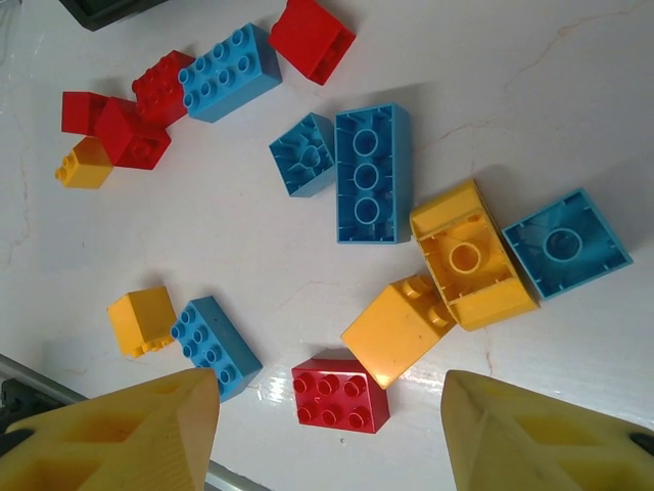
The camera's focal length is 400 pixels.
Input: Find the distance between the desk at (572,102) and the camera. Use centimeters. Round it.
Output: approximately 16 cm
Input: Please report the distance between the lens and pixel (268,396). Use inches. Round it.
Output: approximately 10 in
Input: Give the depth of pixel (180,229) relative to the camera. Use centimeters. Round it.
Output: approximately 30 cm
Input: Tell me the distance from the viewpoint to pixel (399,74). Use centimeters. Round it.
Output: approximately 20 cm
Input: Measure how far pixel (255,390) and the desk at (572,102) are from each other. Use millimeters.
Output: approximately 237 mm
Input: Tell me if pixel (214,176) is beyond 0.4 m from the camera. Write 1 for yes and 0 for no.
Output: 0
